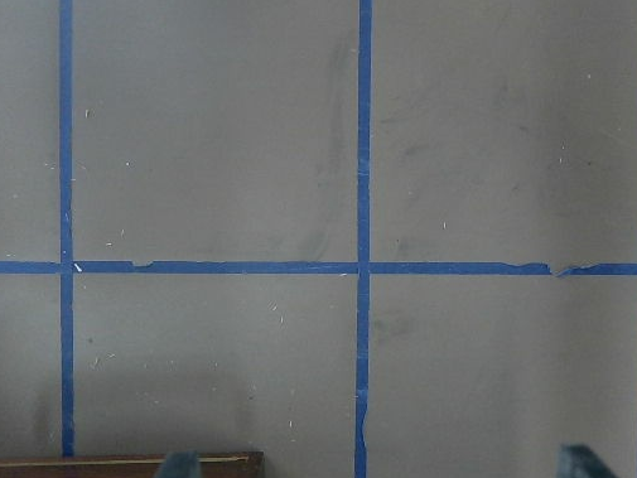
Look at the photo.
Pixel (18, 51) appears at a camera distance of 48.1 cm.
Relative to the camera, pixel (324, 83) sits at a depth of 47.8 cm.
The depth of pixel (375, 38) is 47.6 cm.
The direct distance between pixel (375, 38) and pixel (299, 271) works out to 19.9 cm.
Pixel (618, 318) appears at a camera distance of 47.9 cm.
